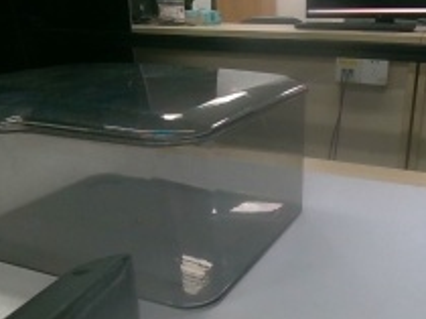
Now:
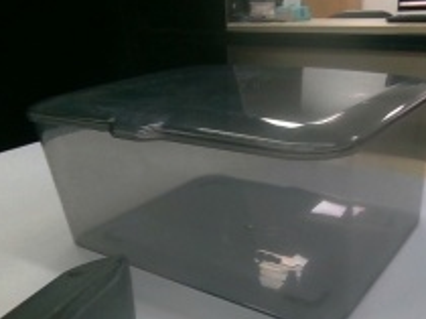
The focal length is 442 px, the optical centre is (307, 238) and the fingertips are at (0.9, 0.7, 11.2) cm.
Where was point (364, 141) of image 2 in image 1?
[223, 127]
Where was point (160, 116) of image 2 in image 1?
[23, 109]
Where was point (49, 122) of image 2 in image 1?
out of view
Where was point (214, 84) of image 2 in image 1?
[88, 80]
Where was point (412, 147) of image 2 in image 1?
[290, 142]
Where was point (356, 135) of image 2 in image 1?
[216, 122]
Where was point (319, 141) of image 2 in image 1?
[178, 128]
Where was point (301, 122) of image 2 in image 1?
[163, 112]
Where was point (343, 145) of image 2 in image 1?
[203, 131]
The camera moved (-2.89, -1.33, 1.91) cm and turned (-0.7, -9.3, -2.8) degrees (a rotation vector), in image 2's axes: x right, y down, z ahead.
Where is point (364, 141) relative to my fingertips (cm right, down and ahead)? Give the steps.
In image 1: (223, 127)
Lens distortion: small
Corrected for the turn = (223, 127) rotated by (0.7, 9.3, 2.8) degrees = (301, 121)
Shift in x = 301 − 364 = -63 px
Pixels from centre = 301 − 307 = -6 px
Depth = (focal length × move right − pixels from centre × move ahead) ÷ shift = (442 × (-2.89) − (-6) × 1.91) ÷ (-63) = (-1277.38 − (-11.46)) ÷ (-63) = -1265.92 ÷ (-63) = 20.1 cm
Right of the camera = (x − centre x) × depth ÷ focal length = (364 − 307) × 20.1 ÷ 442 = 2.6 cm
Down from the camera = (y − centre y) × depth ÷ focal length = (141 − 238) × 20.1 ÷ 442 = -4.4 cm
From the fingertips = (right, down, depth) − fingertips = (2.6, -4.4, 20.1) − (0.9, 0.7, 11.2) = (1.7, -5.1, 8.9) cm
If I closed now, would that point be between the fingertips? no
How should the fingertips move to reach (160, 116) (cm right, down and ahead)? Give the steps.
In image 1: (23, 109)
Lens distortion: small
Corrected for the turn = (23, 109) rotated by (0.7, 9.3, 2.8) degrees = (121, 103)
Shift in x = 121 − 160 = -39 px
Pixels from centre = 121 − 307 = -186 px
Depth = (focal length × move right − pixels from centre × move ahead) ÷ shift = (442 × (-2.89) − (-186) × 1.91) ÷ (-39) = (-1277.38 − (-355.26)) ÷ (-39) = -922.12 ÷ (-39) = 23.6 cm
Right of the camera = (x − centre x) × depth ÷ focal length = (160 − 307) × 23.6 ÷ 442 = -7.8 cm
Down from the camera = (y − centre y) × depth ÷ focal length = (116 − 238) × 23.6 ÷ 442 = -6.5 cm
From the fingertips = (right, down, depth) − fingertips = (-7.8, -6.5, 23.6) − (0.9, 0.7, 11.2) = (-8.7, -7.2, 12.4) cm
If I closed now, would that point be between the fingertips? no
